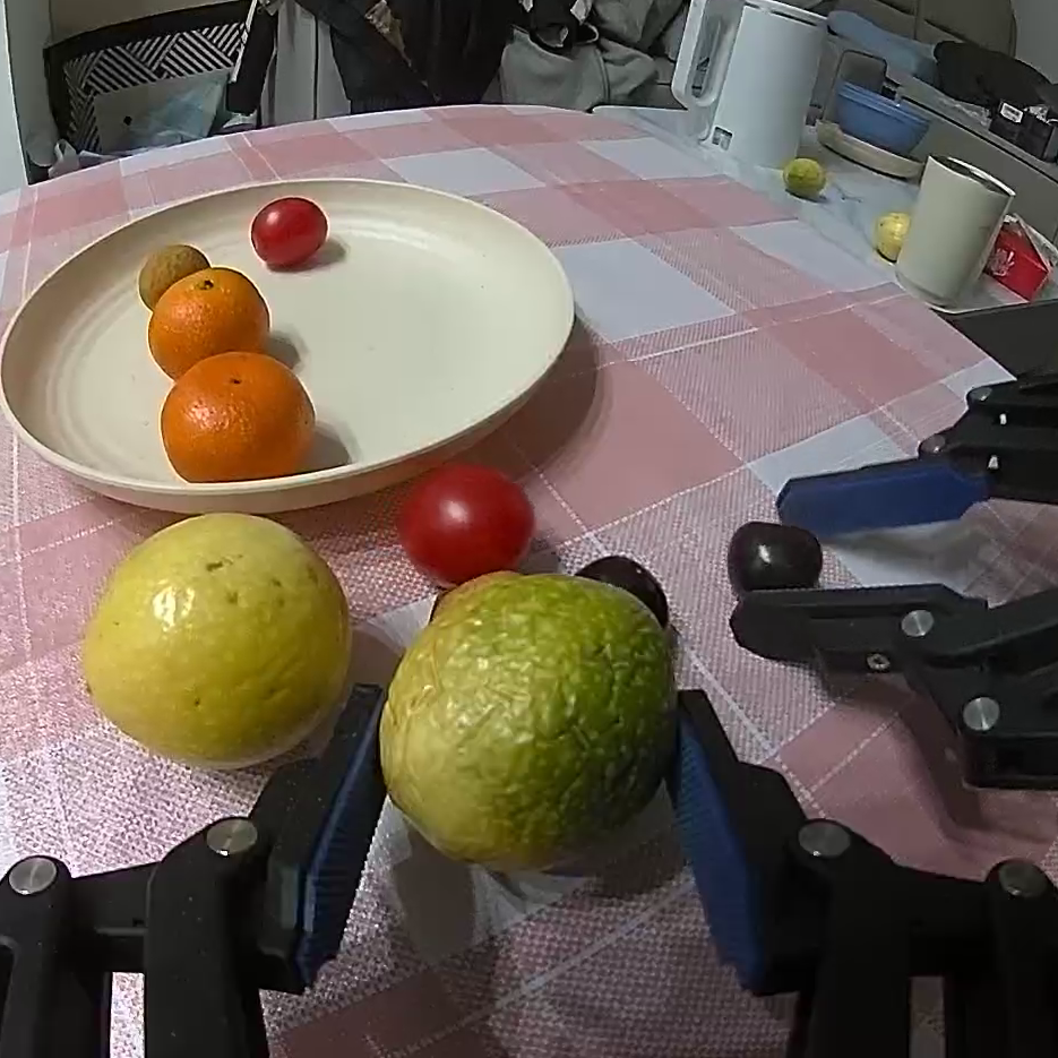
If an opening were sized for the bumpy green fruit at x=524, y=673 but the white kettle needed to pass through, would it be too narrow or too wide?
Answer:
too narrow
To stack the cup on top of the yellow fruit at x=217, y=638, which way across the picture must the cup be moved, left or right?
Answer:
left
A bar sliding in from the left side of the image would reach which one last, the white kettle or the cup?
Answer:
the cup
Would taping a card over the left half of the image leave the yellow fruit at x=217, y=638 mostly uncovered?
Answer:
no
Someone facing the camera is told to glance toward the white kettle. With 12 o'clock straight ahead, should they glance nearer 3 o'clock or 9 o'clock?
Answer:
9 o'clock
